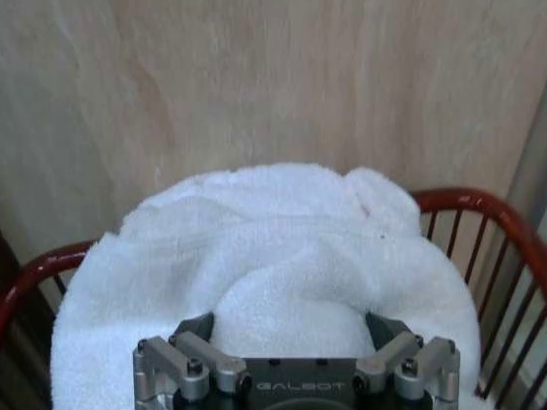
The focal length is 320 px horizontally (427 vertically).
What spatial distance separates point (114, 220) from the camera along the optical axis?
11.56 inches

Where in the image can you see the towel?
(281, 270)

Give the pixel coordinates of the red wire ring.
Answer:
(516, 241)

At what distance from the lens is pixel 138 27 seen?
22.7 centimetres

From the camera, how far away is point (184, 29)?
0.232 m

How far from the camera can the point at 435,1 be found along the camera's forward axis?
24.6 centimetres

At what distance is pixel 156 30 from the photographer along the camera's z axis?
0.230m
